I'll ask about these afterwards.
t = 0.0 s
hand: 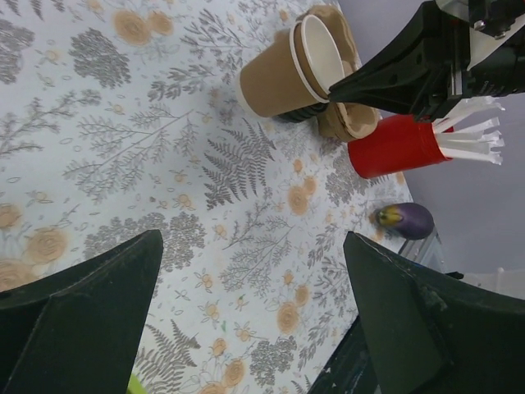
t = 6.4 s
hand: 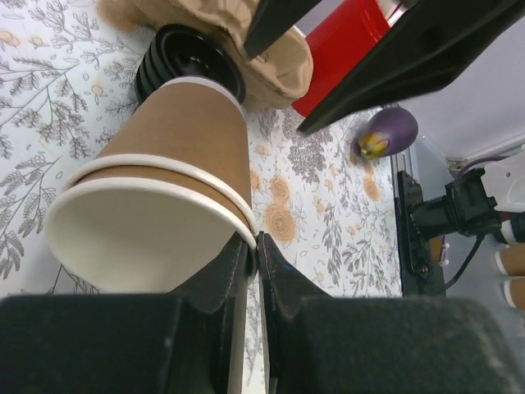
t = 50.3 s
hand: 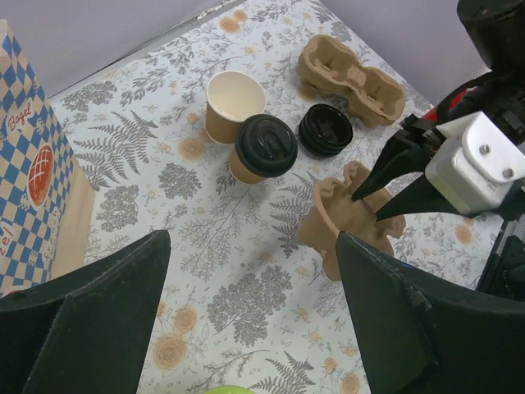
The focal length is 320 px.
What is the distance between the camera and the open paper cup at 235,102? 0.466 m
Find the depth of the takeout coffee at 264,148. 0.417 m
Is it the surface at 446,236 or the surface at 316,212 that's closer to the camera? the surface at 316,212
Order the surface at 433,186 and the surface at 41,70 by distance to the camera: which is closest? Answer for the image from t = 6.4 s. the surface at 41,70
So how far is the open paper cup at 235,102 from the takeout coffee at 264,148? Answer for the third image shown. 0.098 m
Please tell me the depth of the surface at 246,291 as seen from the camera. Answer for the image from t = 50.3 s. 0.451 m
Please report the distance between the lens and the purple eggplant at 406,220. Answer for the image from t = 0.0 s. 0.606 m
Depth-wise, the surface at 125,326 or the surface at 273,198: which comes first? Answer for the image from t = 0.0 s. the surface at 125,326
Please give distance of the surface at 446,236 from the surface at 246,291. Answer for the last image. 0.402 m
